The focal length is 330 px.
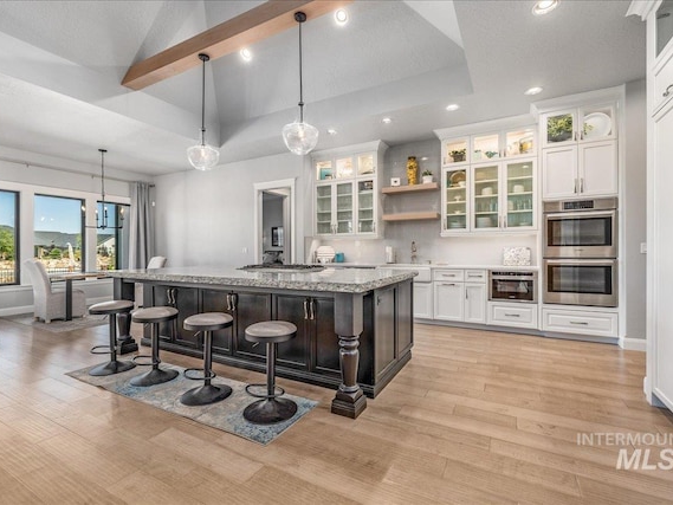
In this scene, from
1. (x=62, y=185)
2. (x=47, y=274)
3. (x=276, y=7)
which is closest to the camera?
(x=276, y=7)

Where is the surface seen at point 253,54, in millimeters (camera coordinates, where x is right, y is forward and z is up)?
(-1147, 4621, 2752)

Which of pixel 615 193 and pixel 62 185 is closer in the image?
pixel 615 193

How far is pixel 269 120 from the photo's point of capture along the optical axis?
5.29 m

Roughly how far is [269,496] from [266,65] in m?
5.01

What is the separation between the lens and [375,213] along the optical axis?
5341 millimetres

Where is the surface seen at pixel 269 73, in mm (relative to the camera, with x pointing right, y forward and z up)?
(-970, 4800, 2588)

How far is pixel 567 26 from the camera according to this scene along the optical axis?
103 inches

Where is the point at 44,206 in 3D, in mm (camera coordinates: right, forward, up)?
(-5622, 6491, 887)

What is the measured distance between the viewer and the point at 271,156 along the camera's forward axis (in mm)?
6248

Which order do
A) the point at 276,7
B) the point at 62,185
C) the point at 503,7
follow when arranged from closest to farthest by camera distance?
the point at 503,7 < the point at 276,7 < the point at 62,185

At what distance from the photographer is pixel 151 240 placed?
25.7 ft

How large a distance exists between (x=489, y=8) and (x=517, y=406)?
293 cm

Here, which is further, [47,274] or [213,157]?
[47,274]

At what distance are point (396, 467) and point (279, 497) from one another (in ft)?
1.96

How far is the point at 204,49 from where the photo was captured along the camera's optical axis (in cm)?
351

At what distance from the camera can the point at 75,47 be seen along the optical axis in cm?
379

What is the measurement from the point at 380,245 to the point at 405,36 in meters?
3.09

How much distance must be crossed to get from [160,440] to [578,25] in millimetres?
4242

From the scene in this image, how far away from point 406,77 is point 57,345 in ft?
17.3

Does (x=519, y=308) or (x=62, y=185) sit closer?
(x=519, y=308)

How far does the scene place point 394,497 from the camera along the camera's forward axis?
58.3 inches

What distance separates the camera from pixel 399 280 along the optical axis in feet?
8.96
